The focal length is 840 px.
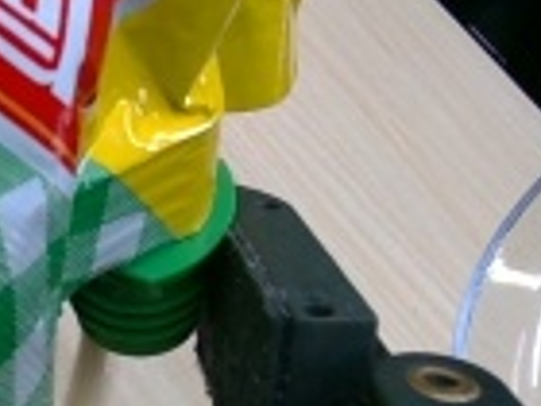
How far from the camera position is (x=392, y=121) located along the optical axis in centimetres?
43.1

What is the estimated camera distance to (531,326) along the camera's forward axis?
0.143 metres

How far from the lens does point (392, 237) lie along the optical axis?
0.365 metres

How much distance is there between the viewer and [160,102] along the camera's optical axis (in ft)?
0.257

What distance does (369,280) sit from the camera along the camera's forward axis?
0.336 m

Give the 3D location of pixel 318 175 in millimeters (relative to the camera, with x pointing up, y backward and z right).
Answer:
(11, -360, 18)

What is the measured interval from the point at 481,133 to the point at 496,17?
1.502 metres

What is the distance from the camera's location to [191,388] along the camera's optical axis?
24.6 cm

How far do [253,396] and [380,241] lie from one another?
0.911ft

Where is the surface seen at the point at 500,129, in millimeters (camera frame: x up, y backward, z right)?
(40, -507, 121)

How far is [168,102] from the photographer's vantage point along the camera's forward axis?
0.259ft

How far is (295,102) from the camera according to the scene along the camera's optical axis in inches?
15.20

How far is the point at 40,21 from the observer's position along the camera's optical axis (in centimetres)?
6.0

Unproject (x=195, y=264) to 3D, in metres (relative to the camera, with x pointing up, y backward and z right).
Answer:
(-0.007, -0.092, -0.008)
